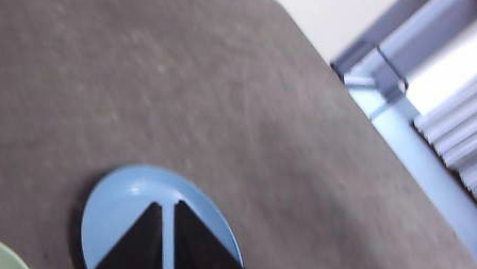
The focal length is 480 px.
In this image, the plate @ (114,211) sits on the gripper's left.
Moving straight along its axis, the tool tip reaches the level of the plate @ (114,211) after 34.7 cm.
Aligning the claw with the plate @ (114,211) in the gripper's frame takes 6.0 cm left and 22.9 cm down.
